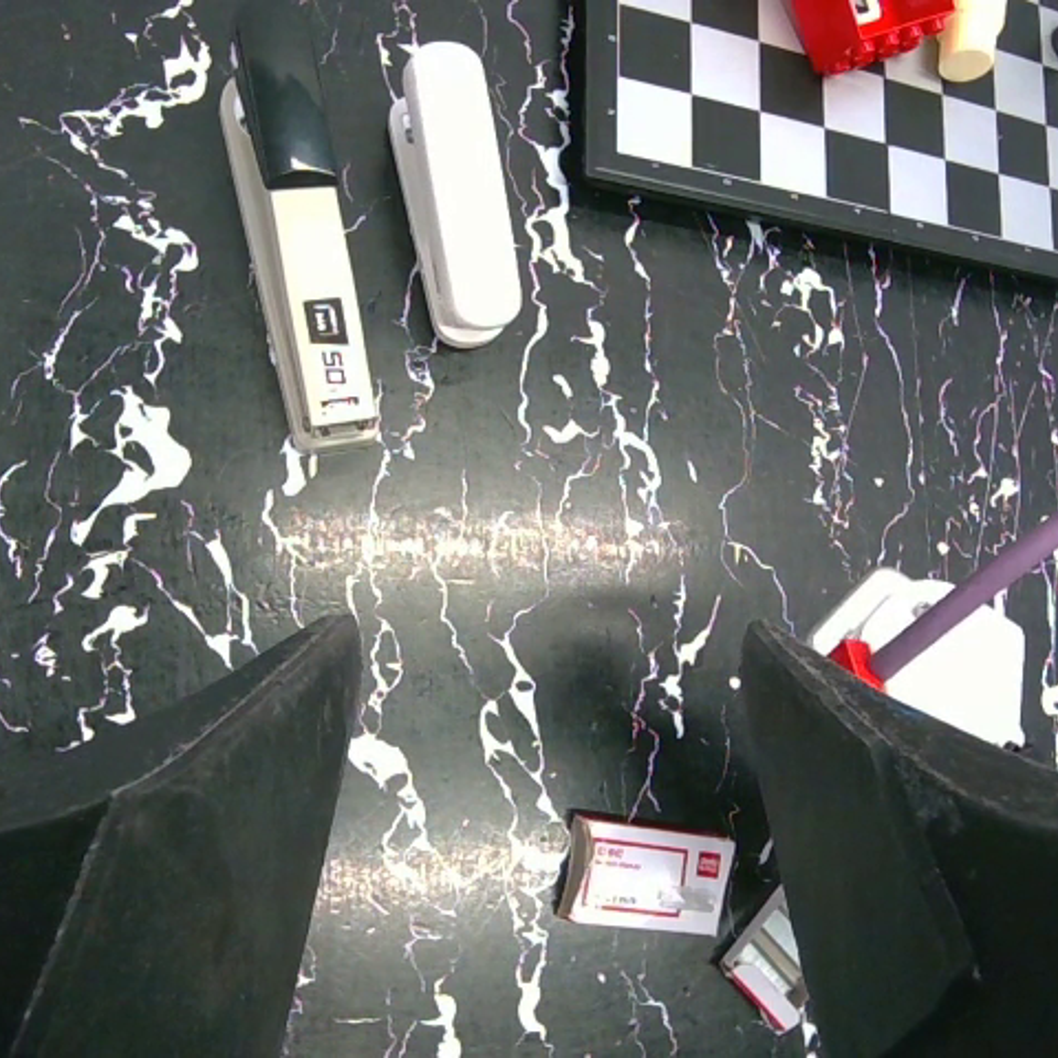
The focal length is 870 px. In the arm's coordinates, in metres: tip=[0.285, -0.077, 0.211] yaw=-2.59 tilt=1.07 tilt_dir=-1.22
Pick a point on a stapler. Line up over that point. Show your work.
Stapler: pixel (274, 115)
Where the gripper would land: (372, 658)
Offset right in the picture ≈ -0.049 m
Offset up in the picture ≈ 0.179 m
Picture right, in the arm's axes = (cos(yaw), sin(yaw)) = (cos(-2.59), sin(-2.59)) = (-0.852, -0.524)
Picture up, in the arm's axes = (-sin(yaw), cos(yaw)) = (0.524, -0.852)
Move = offset right × picture right + offset up × picture up = -0.049 × (-0.852, -0.524) + 0.179 × (0.524, -0.852) = (0.136, -0.127) m
Goal = tip + move = (0.285, -0.077) + (0.136, -0.127) = (0.421, -0.204) m
Distance to move = √(0.136² + (-0.127)²) = 0.186 m
Already lined up (within 0.02 m)? 0.186 ≥ 0.02, so no
